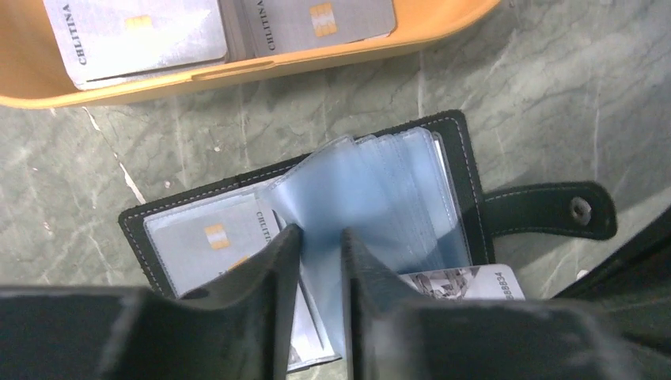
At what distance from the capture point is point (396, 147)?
135 mm

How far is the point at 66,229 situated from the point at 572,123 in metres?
0.235

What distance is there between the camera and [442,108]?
144mm

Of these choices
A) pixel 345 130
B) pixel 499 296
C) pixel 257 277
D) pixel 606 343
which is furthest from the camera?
pixel 345 130

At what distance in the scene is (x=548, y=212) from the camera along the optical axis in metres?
0.140

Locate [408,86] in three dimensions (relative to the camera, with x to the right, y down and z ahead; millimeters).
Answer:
(31, -44, 142)

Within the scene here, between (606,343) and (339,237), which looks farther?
(339,237)

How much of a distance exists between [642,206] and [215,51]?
19.2cm

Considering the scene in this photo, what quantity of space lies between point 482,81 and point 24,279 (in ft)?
0.766

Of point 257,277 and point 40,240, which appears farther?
point 40,240

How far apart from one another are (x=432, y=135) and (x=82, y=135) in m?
0.152

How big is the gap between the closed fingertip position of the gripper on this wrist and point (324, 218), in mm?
14

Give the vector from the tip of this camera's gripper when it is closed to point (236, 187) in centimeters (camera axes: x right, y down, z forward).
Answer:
(-3.8, -2.0, 0.4)

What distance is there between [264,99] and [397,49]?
0.061 meters

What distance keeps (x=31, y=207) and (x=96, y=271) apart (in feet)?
0.134

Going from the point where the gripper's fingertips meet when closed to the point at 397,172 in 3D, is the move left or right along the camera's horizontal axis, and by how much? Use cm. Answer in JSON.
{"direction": "right", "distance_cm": 3.1}

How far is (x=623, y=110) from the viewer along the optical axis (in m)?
0.144

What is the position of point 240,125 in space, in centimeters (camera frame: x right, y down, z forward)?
(-4.0, -2.9, 14.7)

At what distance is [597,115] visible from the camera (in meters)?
0.145

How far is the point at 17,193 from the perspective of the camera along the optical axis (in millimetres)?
156

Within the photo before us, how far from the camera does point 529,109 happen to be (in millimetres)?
144

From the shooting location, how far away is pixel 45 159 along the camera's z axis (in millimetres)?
151

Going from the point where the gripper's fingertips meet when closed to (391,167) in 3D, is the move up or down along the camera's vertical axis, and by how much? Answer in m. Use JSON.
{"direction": "up", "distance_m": 0.027}

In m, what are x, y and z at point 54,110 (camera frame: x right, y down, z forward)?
(-0.121, -0.035, 0.146)

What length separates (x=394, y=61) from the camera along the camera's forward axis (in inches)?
5.51

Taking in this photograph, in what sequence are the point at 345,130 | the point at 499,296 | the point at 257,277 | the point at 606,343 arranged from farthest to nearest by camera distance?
the point at 345,130
the point at 499,296
the point at 257,277
the point at 606,343
